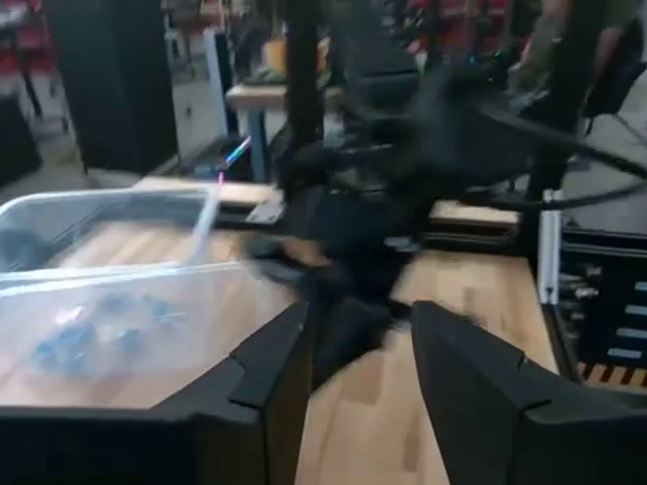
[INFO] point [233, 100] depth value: 177.7 cm
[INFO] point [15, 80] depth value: 414.6 cm
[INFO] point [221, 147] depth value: 210.3 cm
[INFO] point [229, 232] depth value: 74.5 cm
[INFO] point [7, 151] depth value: 326.0 cm
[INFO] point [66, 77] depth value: 305.9 cm
